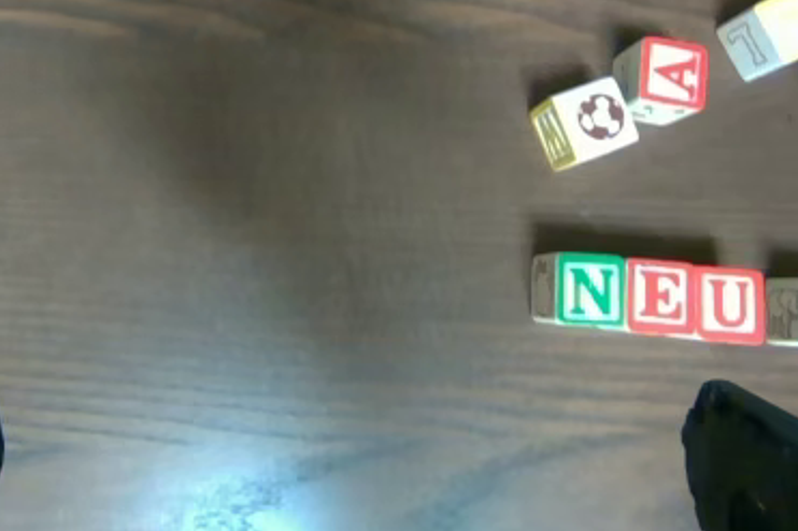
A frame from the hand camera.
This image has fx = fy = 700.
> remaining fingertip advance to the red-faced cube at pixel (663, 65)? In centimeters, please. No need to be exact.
About 23 cm, forward only.
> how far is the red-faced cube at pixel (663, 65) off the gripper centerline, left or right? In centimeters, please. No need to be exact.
14 cm right, roughly.
